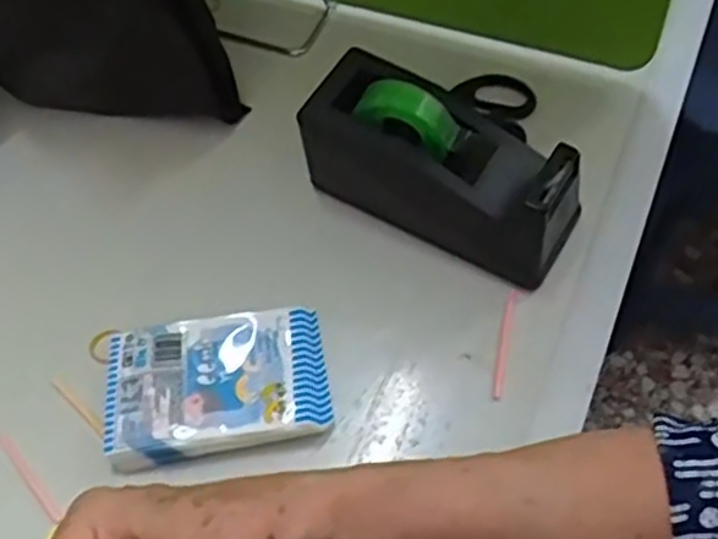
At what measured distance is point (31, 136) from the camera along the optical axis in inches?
20.92

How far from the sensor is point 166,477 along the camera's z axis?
42.4 cm

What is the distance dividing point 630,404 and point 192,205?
0.750 m

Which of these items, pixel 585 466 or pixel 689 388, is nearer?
pixel 585 466

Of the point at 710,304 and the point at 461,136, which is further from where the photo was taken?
the point at 710,304

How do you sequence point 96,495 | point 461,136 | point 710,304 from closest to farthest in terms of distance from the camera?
point 96,495
point 461,136
point 710,304

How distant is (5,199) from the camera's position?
51.6cm

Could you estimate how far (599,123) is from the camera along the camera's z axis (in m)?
0.496

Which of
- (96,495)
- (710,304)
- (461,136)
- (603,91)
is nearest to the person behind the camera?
(96,495)

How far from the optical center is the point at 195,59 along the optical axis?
19.04 inches

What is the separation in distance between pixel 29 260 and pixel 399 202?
229mm

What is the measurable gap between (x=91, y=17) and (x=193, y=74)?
66 millimetres

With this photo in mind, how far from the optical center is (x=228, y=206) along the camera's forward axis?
50.5 centimetres

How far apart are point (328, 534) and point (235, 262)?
22.5 centimetres

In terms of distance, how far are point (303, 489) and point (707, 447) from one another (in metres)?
0.167

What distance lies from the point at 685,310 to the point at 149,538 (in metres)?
0.931

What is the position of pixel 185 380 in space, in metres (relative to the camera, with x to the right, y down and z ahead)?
(-0.090, 0.057, 0.431)

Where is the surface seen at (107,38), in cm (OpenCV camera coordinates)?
(-13.7, -12.6, 45.6)

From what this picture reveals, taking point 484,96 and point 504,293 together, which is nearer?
point 504,293

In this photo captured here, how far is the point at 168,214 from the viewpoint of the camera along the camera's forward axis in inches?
20.08

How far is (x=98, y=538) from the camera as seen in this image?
0.301 metres

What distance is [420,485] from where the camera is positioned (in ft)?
1.071

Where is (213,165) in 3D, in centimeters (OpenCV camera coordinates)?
(-8.9, -6.3, 50.8)
